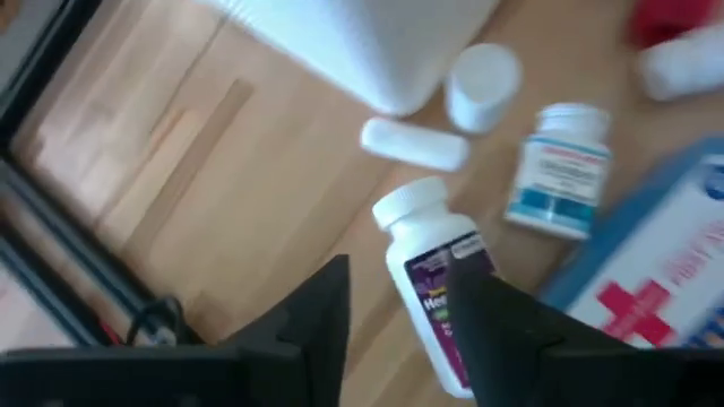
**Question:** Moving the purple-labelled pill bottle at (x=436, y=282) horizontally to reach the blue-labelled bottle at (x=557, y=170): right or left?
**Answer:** right

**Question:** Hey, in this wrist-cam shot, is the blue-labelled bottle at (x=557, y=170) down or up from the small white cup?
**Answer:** down

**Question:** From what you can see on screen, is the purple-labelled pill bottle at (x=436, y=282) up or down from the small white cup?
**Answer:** down

